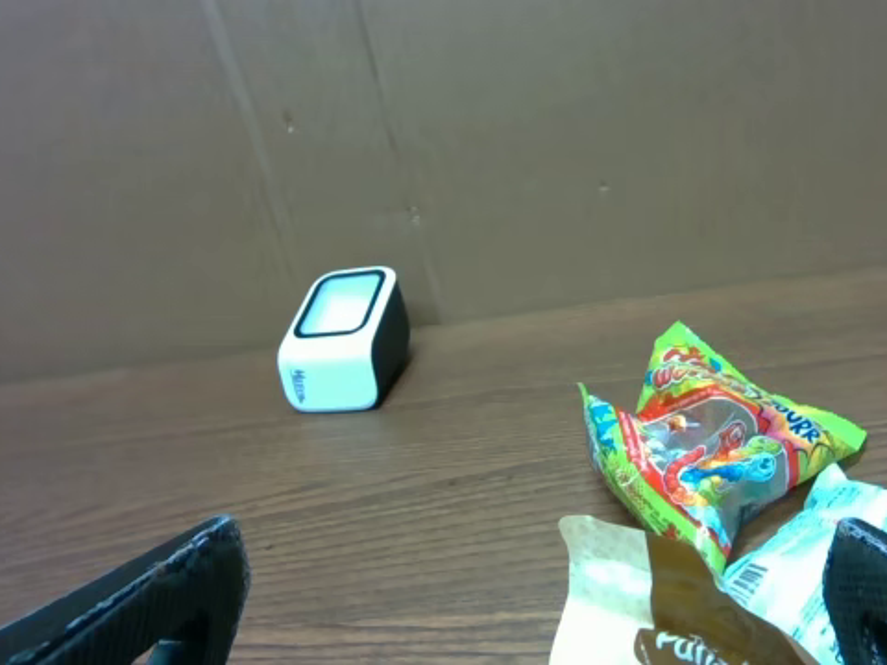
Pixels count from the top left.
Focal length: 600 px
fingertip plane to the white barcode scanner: 38 cm
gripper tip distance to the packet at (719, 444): 25 cm
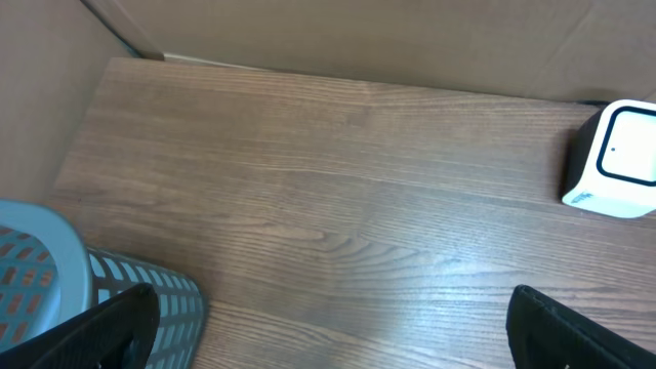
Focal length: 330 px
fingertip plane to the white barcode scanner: 29 cm
